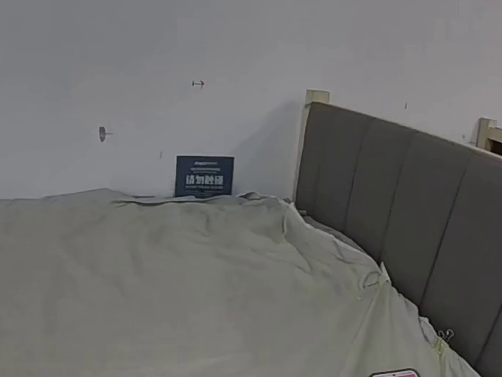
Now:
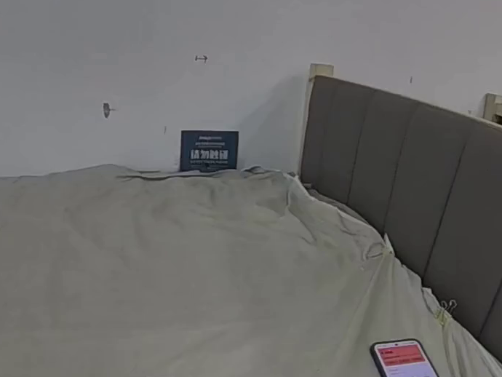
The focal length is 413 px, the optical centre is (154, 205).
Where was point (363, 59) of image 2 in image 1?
[358, 85]
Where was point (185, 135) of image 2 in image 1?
[180, 160]
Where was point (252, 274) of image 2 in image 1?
[249, 303]
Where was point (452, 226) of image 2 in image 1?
[449, 255]
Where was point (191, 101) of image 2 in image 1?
[187, 126]
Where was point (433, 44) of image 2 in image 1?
[428, 70]
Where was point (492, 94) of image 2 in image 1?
[486, 118]
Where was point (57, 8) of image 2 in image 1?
[55, 30]
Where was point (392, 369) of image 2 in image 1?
out of view
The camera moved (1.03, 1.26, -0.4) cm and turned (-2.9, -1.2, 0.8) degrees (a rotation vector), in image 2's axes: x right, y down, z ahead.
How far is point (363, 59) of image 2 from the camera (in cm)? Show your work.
Same point in image 1: (358, 85)
Lens distortion: too large to triangulate
Depth by eye ~ 115.6 cm
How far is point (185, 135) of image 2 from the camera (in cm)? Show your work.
Same point in image 1: (180, 160)
Lens distortion: small
Without the rotation = (180, 160) rotated by (2.9, 1.2, -0.8) degrees = (188, 138)
Shift in x = 188 - 185 = 3 px, too small to triangulate
Depth by eye ~ 121.8 cm
